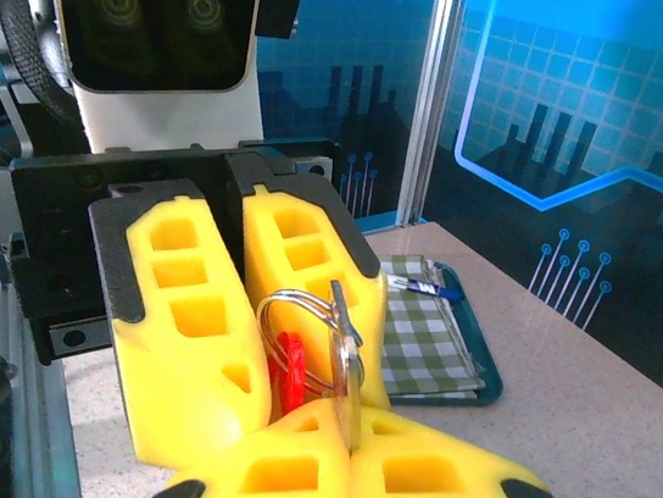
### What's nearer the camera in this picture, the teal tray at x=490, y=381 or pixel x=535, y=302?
the teal tray at x=490, y=381

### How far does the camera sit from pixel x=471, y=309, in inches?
~29.1 inches

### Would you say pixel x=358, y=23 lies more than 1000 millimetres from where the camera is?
nope

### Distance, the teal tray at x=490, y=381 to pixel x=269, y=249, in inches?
~22.8 inches

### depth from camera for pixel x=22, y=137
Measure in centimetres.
~20.4 centimetres

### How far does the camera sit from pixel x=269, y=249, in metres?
~0.111 metres

